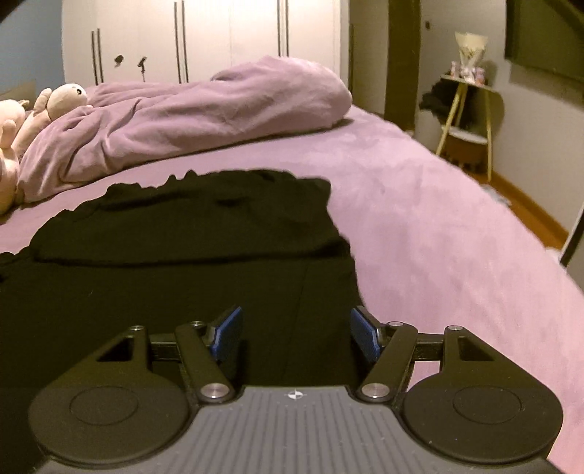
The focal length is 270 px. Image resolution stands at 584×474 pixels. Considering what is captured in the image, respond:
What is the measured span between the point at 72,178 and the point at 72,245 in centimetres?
35.4

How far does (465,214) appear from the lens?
0.30 metres

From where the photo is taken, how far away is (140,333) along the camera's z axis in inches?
3.15

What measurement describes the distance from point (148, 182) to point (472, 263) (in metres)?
0.51

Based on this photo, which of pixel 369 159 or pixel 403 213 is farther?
pixel 369 159

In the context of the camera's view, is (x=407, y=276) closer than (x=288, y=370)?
No

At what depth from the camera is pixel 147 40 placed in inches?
57.95

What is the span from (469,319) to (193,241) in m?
0.26

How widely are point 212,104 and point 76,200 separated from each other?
1.205 feet

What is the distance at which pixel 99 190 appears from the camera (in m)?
0.44

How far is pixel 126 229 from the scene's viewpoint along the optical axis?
296mm

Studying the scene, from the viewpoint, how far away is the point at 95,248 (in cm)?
26.3

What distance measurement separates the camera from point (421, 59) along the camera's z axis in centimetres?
219.0

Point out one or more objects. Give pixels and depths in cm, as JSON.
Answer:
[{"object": "purple bed", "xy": [419, 219], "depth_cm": 29.3}, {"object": "small yellow-legged side table", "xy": [471, 137], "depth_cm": 152.0}, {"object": "black garment", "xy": [189, 252], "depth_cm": 25.0}, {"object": "bunched purple duvet", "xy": [204, 117], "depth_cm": 54.3}]

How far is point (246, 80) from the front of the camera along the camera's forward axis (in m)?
0.56

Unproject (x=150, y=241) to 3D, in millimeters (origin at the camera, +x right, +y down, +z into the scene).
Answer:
(-159, -5, 270)

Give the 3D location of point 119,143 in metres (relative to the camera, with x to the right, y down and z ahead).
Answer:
(-0.408, -0.238, 0.501)

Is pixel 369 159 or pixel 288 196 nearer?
pixel 288 196
